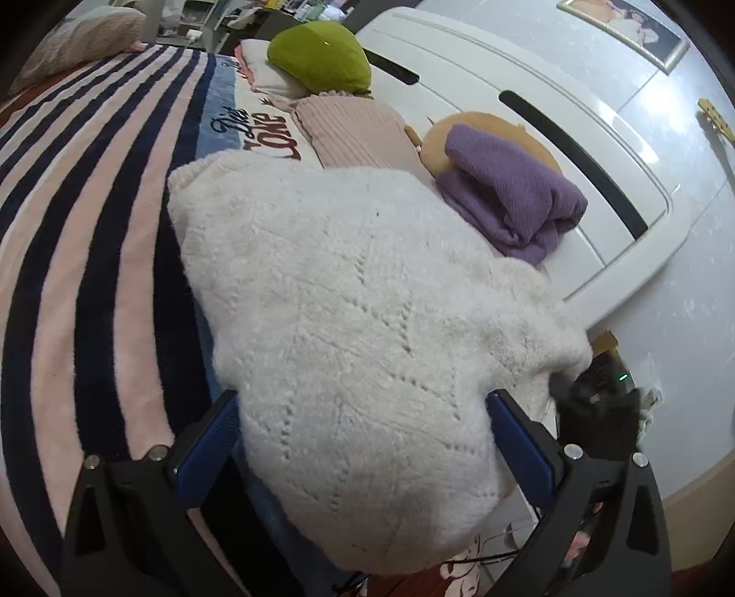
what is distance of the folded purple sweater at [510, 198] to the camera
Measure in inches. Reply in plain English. It's about 13.8 inches away.
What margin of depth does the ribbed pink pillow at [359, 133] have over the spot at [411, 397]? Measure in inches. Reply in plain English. 14.8 inches, approximately.
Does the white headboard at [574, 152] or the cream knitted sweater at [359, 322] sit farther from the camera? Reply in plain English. The white headboard, by depth.
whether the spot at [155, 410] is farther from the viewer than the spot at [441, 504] yes
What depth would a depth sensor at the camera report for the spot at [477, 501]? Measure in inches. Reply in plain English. It's about 3.4 inches away.
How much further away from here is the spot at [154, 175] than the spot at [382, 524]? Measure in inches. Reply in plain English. 4.3 inches behind.
